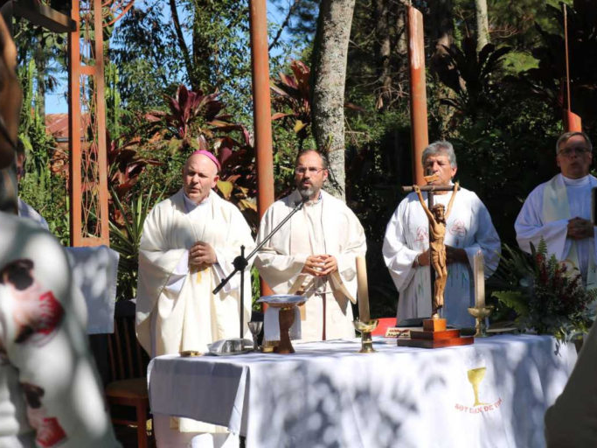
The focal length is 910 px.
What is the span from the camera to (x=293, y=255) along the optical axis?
252 inches

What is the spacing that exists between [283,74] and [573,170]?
663cm

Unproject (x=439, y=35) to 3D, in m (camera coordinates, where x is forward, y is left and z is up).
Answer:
(14.45, -2.24, 2.99)

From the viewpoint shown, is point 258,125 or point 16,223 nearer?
point 16,223

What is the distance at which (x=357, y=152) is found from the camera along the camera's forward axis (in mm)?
13332

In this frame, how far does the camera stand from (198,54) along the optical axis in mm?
17149

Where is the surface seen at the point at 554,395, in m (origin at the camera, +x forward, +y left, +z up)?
(5.03, -1.42, -0.95)

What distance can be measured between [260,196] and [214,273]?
1.39m

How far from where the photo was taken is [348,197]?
42.6ft

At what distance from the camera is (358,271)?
5217 mm

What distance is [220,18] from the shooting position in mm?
16647

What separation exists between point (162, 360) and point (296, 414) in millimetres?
871

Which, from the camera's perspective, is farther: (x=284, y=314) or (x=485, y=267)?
(x=485, y=267)

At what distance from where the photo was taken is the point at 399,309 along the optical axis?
6.84m

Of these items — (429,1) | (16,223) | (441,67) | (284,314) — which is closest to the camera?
(16,223)

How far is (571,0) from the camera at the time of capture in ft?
48.5

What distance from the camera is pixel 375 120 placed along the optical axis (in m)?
15.5

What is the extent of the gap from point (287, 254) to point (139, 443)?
1.68m

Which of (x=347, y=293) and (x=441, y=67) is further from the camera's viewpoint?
(x=441, y=67)

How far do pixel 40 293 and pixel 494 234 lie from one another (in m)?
5.71

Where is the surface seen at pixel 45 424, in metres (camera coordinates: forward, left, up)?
(1.29, 0.36, -0.28)

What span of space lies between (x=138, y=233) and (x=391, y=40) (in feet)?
37.0

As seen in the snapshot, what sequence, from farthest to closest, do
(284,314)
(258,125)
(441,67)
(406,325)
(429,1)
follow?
(429,1) → (441,67) → (258,125) → (406,325) → (284,314)
